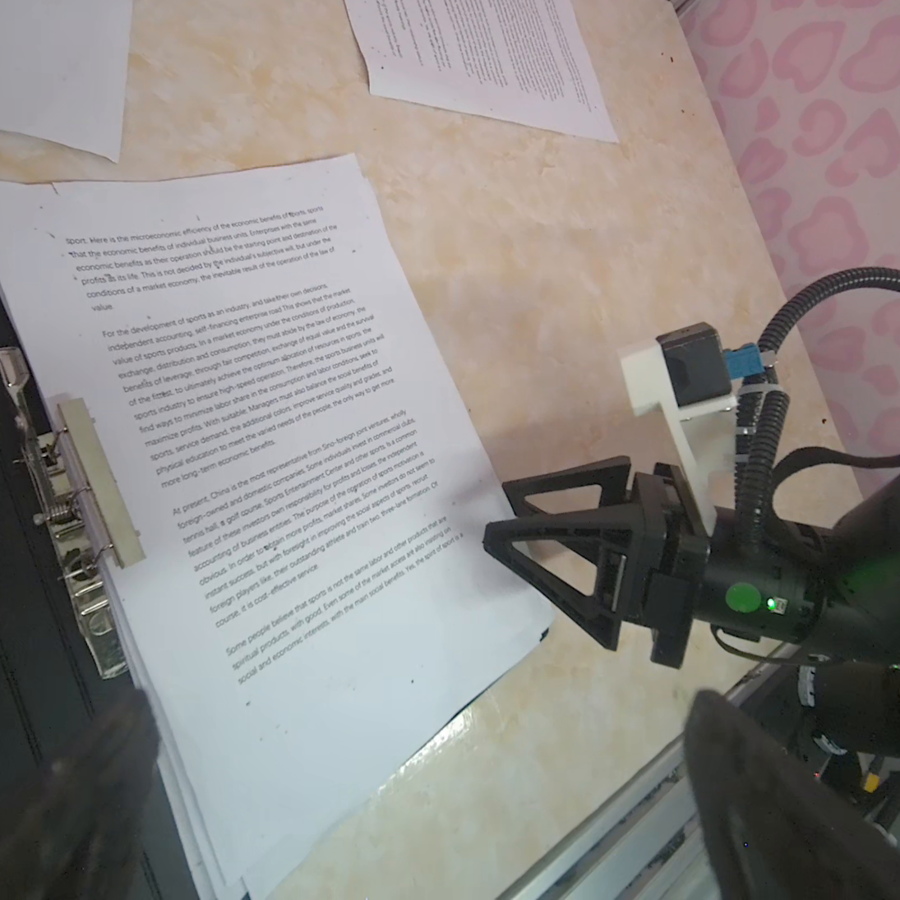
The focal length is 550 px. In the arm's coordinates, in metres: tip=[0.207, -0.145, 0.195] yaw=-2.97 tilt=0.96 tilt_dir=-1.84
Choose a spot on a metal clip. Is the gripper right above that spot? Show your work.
Metal clip: at (90, 486)
Going straight down, the gripper lands at: (192, 672)
Offset right in the picture ≈ -0.052 m
Offset up in the picture ≈ 0.068 m
Picture right, in the arm's axes = (cos(yaw), sin(yaw)) = (cos(-2.97), sin(-2.97)) = (-0.985, -0.171)
Picture up, in the arm's axes = (-sin(yaw), cos(yaw)) = (0.171, -0.985)
Move = offset right × picture right + offset up × picture up = -0.052 × (-0.985, -0.171) + 0.068 × (0.171, -0.985) = (0.063, -0.058) m
Target = tip + move = (0.207, -0.145) + (0.063, -0.058) = (0.270, -0.203) m
Length of the move = √(0.063² + (-0.058)²) = 0.086 m
Lined up (within 0.02 m)? 0.086 ≥ 0.02, so no
